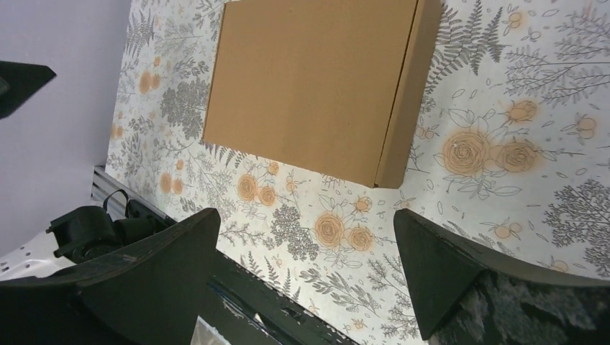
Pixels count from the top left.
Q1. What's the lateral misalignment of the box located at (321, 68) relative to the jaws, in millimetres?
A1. About 14 millimetres right, I think.

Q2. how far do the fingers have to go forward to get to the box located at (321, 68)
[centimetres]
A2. 19.8 centimetres from the fingertips.

